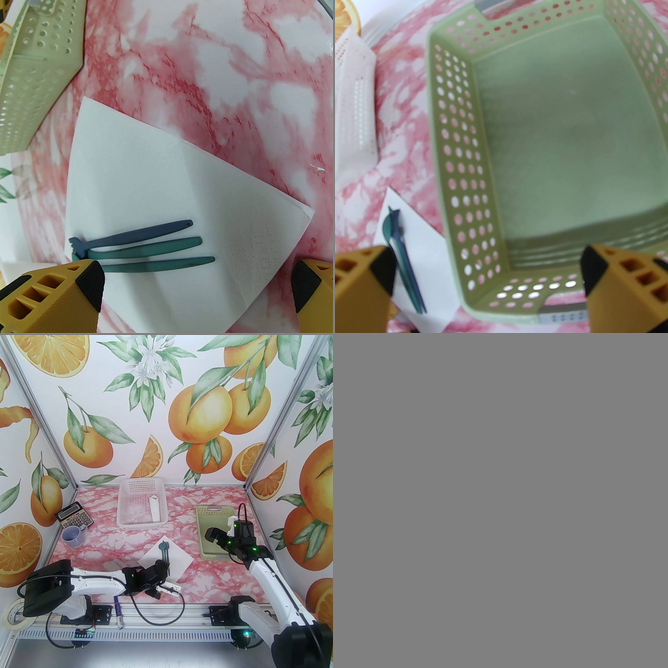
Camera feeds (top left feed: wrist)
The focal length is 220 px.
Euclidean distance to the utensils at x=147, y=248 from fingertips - 5.5 cm.
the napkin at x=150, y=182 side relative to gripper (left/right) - Left.
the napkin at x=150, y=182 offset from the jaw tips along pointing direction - 5.6 cm.
